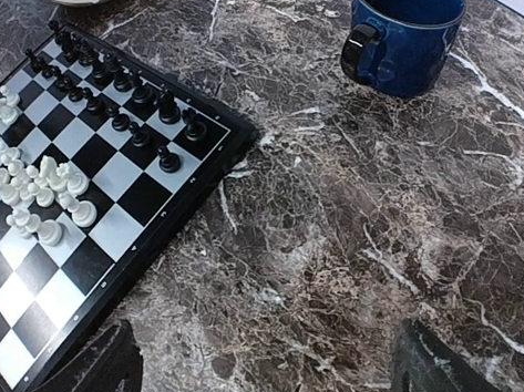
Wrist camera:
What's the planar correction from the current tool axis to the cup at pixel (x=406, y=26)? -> It's 9.4 centimeters right and 6.2 centimeters up in the gripper's frame.
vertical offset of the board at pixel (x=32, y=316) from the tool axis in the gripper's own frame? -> Shift 11.4 centimeters down.
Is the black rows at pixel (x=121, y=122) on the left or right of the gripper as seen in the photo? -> The answer is left.
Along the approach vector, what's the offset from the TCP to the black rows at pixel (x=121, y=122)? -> Around 20.9 centimeters to go.
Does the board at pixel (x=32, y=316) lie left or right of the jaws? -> Looks like left.
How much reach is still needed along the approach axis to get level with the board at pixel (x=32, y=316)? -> 8.3 centimeters in the pointing direction.
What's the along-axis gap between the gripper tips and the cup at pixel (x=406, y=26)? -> Estimated 18.6 centimeters.
